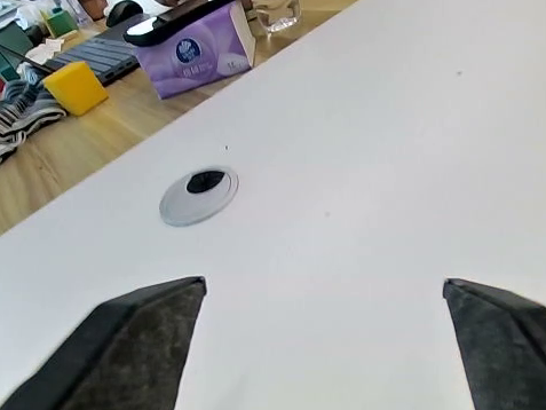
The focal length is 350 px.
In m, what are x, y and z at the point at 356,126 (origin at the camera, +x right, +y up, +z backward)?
(0.062, 0.057, -0.261)

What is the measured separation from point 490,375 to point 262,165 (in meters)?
0.218

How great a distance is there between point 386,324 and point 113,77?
62.7cm

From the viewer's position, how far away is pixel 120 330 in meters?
0.063

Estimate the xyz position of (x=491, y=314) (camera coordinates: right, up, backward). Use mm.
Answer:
(46, -23, -66)

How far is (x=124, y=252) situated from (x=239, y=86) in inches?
8.47

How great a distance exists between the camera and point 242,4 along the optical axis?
0.468m

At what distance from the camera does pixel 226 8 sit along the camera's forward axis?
0.434 meters

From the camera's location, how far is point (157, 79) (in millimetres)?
472

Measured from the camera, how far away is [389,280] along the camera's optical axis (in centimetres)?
15.7

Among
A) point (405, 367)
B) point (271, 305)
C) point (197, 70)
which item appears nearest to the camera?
point (405, 367)

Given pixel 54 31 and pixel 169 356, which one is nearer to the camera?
pixel 169 356

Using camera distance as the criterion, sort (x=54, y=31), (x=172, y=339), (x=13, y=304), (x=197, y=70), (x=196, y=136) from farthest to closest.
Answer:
(x=54, y=31) > (x=197, y=70) > (x=196, y=136) > (x=13, y=304) > (x=172, y=339)

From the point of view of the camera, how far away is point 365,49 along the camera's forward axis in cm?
34.8

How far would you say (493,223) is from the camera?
0.154m

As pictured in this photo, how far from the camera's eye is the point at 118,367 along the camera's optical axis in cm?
6.1

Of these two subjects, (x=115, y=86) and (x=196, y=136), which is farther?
(x=115, y=86)

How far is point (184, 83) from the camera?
475 mm

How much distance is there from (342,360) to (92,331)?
10.6 centimetres

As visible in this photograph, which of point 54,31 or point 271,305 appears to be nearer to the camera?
point 271,305

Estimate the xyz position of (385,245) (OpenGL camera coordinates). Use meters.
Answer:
(0.058, -0.021, -0.172)

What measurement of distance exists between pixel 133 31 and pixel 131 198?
0.265 metres

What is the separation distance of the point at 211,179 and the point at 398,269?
166 millimetres
